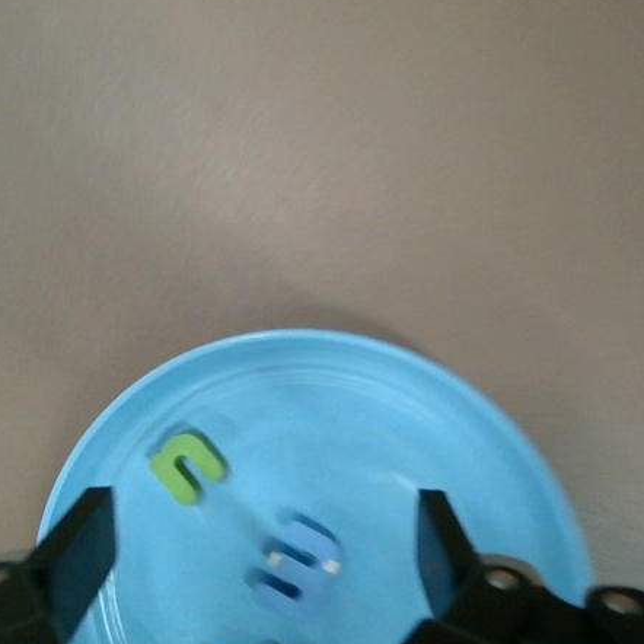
What is the depth gap between the gripper fingertips and the blue plate at column 413, row 421, along the approach direction only?
Answer:
1.8 inches
Tell me whether the blue plate at column 413, row 421 is left or right of the end effector.
Answer:
Right
camera image wise should i go up or down to be aiming at the blue plate at column 413, row 421
Answer:
Up
